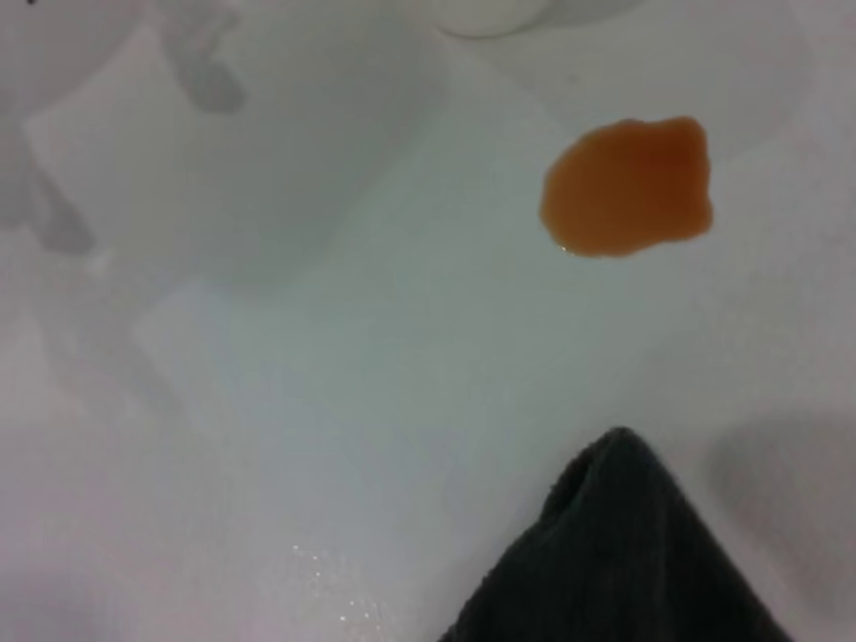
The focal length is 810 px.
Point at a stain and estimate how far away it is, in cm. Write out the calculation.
Location: (627, 185)
Edges: (542, 192), (709, 182)
Apparent size = sqrt((709 - 542)**2 + (192 - 182)**2) = 167 px
Actual size ~ 4.6 cm
Depth = focal length * actual size / apparent size = 810 * 4.6 / 167 = 22.3 cm
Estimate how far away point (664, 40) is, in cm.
24.1
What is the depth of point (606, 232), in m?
0.23
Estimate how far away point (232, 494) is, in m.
0.22
